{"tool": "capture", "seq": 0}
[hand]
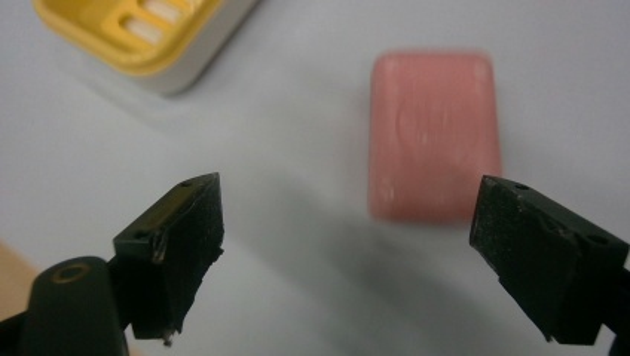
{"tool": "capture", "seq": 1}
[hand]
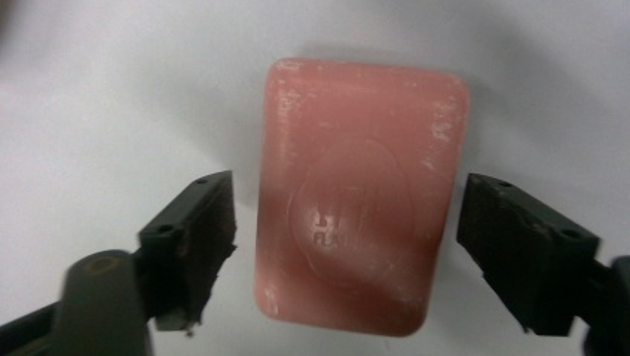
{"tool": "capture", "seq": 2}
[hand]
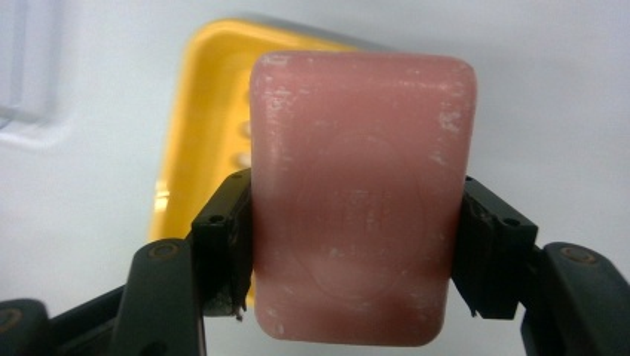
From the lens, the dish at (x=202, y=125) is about 166 millimetres away.
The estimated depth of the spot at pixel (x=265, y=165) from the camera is 67 millimetres.
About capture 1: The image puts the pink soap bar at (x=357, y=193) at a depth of 85 millimetres.
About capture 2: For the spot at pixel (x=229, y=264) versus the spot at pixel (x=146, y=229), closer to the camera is the spot at pixel (x=229, y=264).
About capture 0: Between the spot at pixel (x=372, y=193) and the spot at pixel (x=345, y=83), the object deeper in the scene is the spot at pixel (x=345, y=83).
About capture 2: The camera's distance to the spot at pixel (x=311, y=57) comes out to 64 millimetres.
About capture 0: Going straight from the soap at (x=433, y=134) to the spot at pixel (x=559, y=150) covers 75 millimetres.
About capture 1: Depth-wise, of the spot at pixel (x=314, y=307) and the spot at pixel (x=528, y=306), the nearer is the spot at pixel (x=528, y=306).
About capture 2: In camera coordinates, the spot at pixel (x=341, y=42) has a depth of 173 millimetres.
